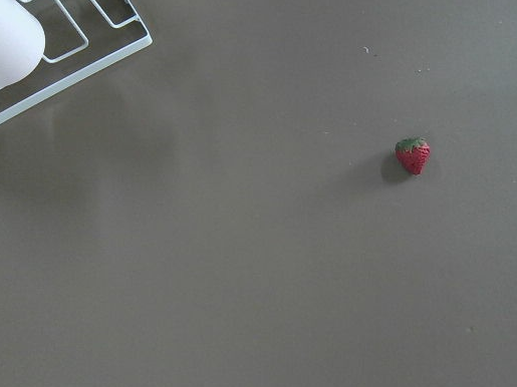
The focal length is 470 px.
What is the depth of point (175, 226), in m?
0.444
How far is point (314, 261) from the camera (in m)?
0.445
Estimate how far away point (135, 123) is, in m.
0.464
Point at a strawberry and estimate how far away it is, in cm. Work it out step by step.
Position in the image: (412, 152)
Edges: (412, 137), (412, 172)
Size in the image = 172 - 137 = 35 px
Actual size: about 3.4 cm
Depth = focal length * actual size / size in the image = 470 * 3.4 / 35 = 45.7 cm
